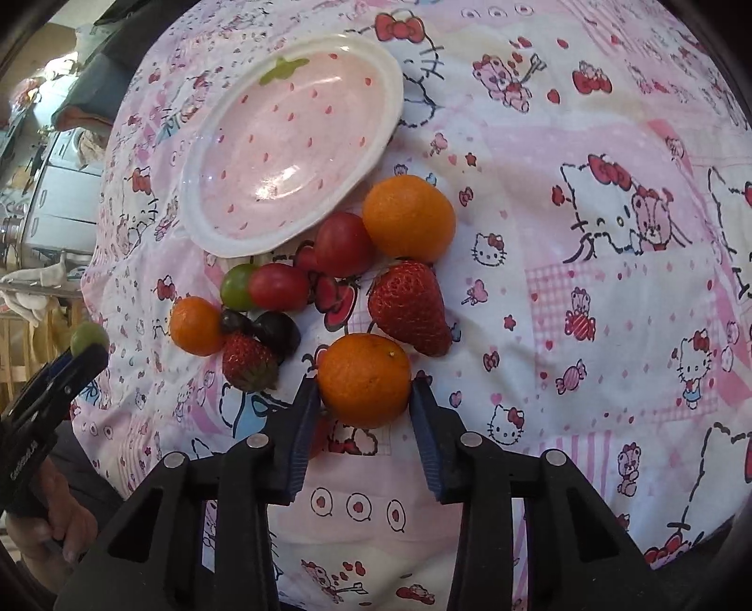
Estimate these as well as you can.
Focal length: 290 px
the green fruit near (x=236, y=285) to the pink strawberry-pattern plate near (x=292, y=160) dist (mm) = 100
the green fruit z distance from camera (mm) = 172
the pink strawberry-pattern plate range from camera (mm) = 187
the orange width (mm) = 38
